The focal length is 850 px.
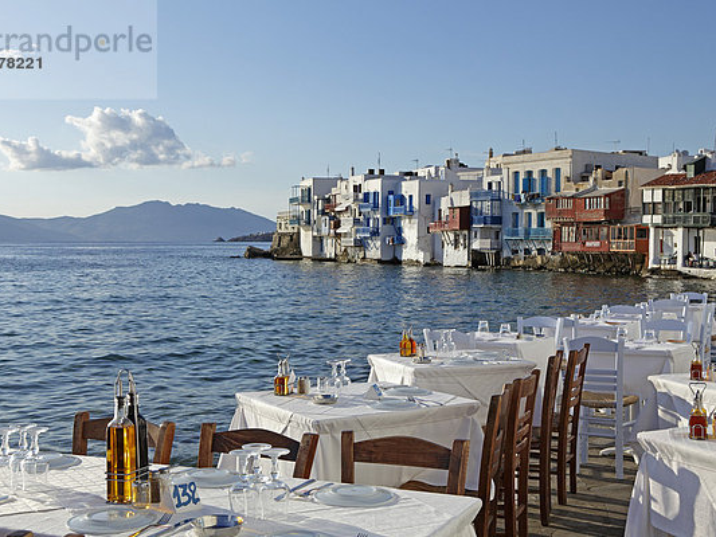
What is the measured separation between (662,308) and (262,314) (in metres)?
27.4

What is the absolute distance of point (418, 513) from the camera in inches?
127

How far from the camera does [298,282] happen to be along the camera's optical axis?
6675 centimetres

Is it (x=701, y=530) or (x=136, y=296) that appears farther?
(x=136, y=296)

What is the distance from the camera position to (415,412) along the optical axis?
5641mm

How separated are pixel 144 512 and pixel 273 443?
1038 mm

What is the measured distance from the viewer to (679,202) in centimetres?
5708

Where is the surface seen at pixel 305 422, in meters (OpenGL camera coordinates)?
(-0.33, -0.98, -5.38)

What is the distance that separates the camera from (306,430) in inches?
212

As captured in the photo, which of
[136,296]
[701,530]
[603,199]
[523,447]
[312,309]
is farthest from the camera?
[603,199]

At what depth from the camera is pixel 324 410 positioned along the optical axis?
18.5 ft

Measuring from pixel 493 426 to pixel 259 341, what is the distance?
970 inches

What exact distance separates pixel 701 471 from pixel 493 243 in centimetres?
7079

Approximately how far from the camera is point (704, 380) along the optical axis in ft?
21.6

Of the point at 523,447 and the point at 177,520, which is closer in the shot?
the point at 177,520

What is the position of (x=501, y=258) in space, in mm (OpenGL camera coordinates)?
(12639, 884, -74385)

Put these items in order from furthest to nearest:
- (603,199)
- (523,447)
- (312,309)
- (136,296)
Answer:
(603,199), (136,296), (312,309), (523,447)

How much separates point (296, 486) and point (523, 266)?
6890 cm

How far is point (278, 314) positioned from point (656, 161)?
44.7 metres

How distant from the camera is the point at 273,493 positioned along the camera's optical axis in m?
3.00

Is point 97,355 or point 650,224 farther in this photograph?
point 650,224

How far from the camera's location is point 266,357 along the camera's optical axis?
24326mm

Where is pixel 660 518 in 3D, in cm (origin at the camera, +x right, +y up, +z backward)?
(166, -138, -465)
